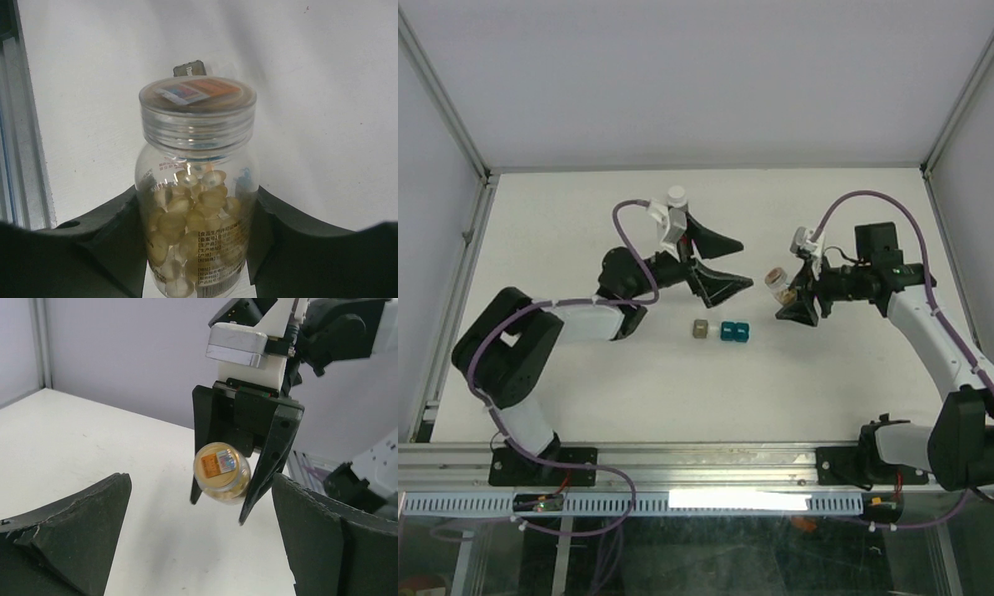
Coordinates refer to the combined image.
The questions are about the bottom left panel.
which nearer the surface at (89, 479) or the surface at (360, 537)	the surface at (360, 537)
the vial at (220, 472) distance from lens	19.6 cm
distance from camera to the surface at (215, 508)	46.3 cm
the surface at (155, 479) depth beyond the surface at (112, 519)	36.4 cm
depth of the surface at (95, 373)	68.1 cm
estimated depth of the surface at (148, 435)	61.0 cm
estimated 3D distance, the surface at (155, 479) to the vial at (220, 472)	31.2 cm
